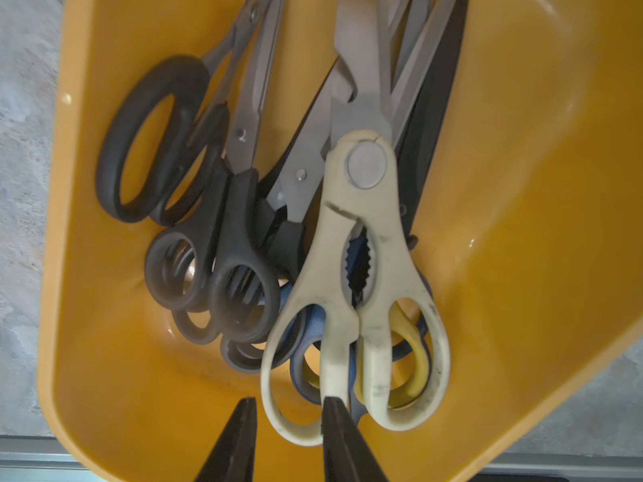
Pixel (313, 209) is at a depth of 11.4 cm.
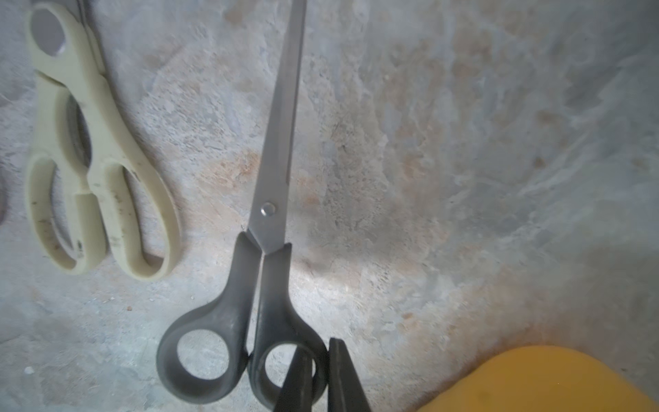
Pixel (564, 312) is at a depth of 12.6 cm.
